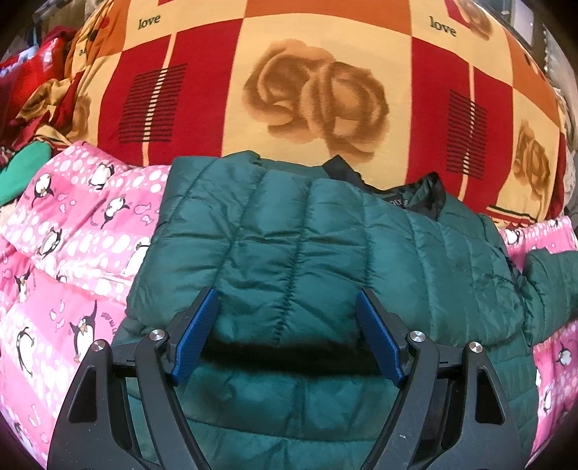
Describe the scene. A dark green quilted jacket lies partly folded on pink patterned fabric. Behind it is a red, orange and cream fabric with large roses and the word "love" on it. Two black gripper fingers with blue pads reach in from the bottom of the view.
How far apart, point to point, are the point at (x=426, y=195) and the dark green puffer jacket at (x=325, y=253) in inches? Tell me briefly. Roughly 7.9 inches.
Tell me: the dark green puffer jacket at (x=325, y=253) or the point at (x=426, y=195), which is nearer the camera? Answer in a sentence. The dark green puffer jacket is the nearer one.
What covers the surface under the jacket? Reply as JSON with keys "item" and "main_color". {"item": "patterned fabric", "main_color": "pink"}
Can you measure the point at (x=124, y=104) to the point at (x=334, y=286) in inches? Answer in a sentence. It's about 16.7 inches.
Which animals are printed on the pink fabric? Penguins
